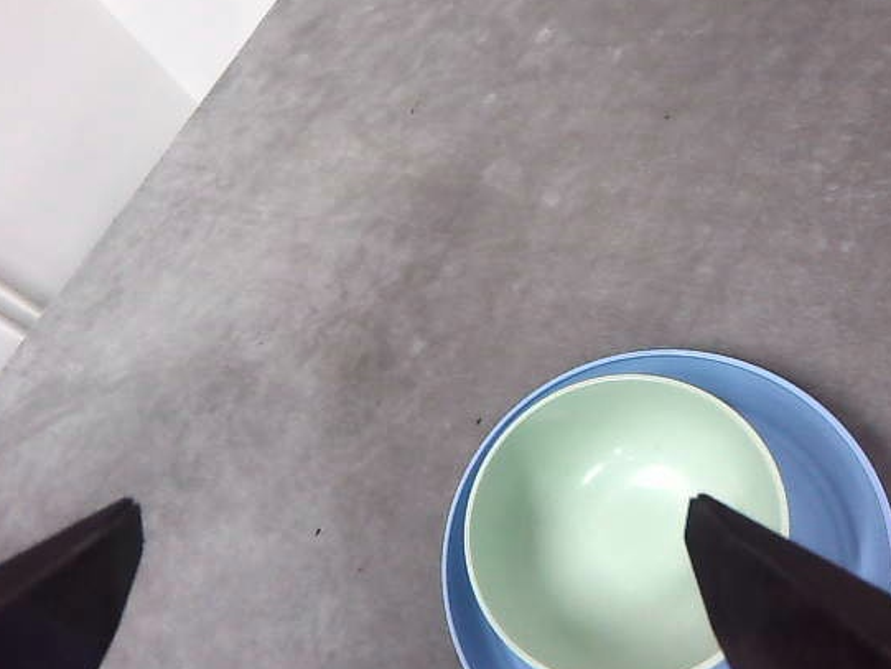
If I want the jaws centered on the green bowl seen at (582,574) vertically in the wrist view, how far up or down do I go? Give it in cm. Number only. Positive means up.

-16.5

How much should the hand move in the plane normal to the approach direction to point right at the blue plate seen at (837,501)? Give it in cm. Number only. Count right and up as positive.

[18.2, -10.8]

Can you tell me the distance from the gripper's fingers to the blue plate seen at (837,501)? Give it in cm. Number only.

27.1

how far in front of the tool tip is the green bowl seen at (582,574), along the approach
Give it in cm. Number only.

19.3

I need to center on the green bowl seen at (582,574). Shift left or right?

right

